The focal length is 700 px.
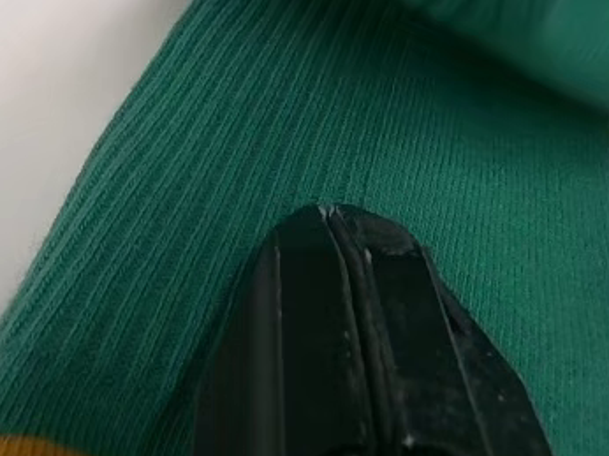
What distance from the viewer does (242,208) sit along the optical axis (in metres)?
0.096

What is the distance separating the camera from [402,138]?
11.0cm

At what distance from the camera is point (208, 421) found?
0.211ft

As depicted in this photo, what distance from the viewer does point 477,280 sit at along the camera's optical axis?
10.3 cm

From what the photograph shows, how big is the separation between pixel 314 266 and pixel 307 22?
0.055m

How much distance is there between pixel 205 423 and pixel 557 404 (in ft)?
0.180

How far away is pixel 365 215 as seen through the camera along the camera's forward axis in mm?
84

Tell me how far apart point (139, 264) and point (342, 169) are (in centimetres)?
3.4

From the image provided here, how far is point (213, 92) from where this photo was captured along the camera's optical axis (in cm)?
10.4

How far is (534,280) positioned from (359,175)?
0.100 ft

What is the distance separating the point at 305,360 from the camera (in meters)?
0.063

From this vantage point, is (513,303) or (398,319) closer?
(398,319)

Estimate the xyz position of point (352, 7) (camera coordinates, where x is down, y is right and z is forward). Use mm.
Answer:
(-37, 8, 115)

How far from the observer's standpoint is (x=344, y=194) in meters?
0.103

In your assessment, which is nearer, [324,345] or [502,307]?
[324,345]

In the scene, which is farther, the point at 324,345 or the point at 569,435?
the point at 569,435

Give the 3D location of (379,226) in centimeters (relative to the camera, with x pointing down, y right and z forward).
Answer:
(0.0, 0.9, 8.1)

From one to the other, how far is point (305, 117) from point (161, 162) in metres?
0.024

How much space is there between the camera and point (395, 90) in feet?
0.373

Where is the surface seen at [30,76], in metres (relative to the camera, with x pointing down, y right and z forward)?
(-0.029, -0.052, 0.127)
